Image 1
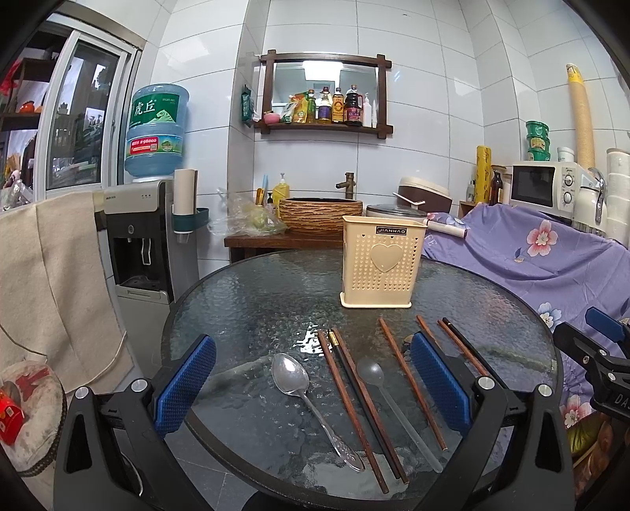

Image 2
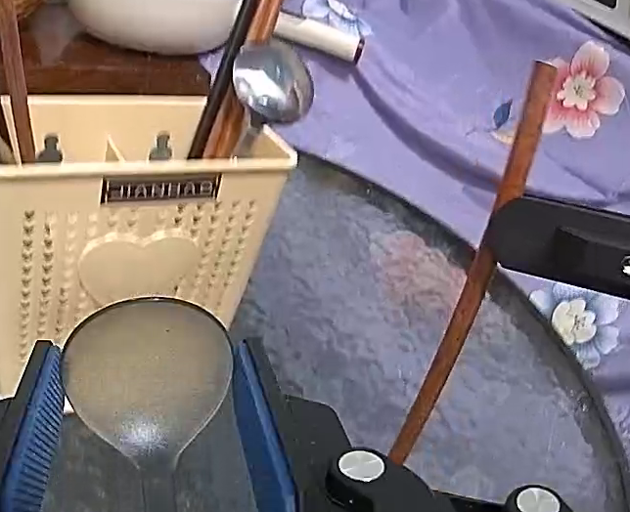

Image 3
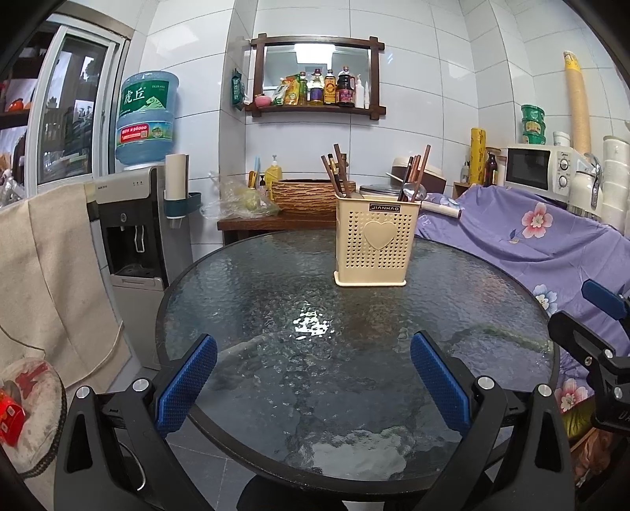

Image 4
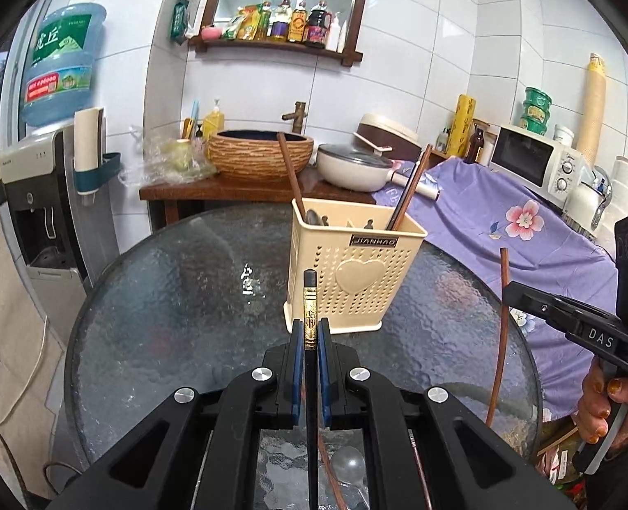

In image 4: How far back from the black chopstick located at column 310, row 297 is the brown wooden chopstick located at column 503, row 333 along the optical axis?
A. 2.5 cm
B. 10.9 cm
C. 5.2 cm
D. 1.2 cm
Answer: A
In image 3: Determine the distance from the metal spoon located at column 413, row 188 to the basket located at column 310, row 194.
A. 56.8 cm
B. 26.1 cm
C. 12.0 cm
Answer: A
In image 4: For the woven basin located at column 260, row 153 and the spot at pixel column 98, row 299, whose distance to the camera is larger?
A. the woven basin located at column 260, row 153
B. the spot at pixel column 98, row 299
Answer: A
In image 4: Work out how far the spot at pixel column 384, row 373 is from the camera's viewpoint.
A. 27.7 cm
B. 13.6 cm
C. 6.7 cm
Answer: A
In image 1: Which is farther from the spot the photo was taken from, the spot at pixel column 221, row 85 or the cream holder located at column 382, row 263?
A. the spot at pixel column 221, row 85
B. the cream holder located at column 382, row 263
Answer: A
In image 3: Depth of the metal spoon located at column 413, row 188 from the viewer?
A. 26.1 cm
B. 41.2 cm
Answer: B
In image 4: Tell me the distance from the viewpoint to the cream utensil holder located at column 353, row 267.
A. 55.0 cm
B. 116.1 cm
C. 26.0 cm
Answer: C
